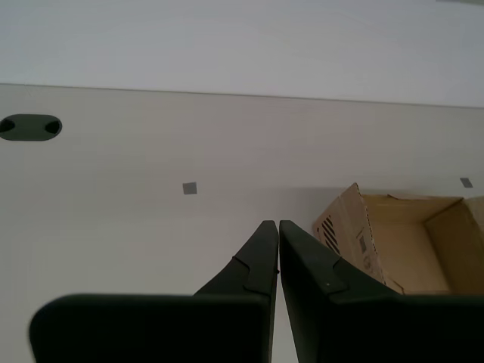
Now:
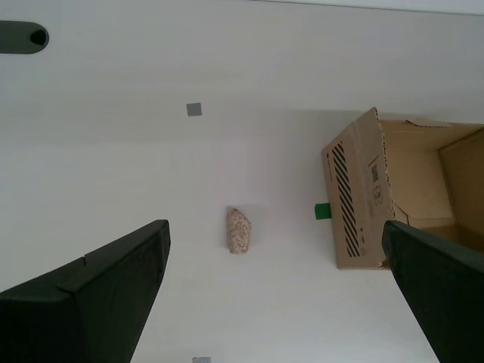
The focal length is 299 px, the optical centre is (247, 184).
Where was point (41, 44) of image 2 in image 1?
[54, 132]
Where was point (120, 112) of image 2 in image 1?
[120, 191]
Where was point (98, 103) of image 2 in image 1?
[100, 183]
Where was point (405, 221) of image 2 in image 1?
[400, 292]
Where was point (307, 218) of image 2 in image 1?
hidden
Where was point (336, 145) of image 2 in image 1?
[325, 219]
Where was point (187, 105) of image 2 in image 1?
[184, 184]
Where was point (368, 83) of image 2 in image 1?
[350, 163]
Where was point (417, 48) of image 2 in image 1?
[390, 133]
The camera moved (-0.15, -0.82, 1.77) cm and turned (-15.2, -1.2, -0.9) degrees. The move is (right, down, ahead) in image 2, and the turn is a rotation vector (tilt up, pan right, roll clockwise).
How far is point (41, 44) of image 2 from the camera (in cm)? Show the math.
Match in image 1: (54, 132)
Lens distortion: small
Corrected for the turn = (54, 132) rotated by (15.2, 1.2, 0.9) degrees = (48, 42)
Parallax in x = 48 - 41 = 7 px, too small to triangulate
Depth ~ 47.0 cm
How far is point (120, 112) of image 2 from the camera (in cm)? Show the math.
Match in image 1: (120, 191)
Lens distortion: small
Corrected for the turn = (120, 191) rotated by (15.2, 1.2, 0.9) degrees = (124, 108)
Parallax in x = 124 - 120 = 4 px, too small to triangulate
Depth ~ 46.0 cm
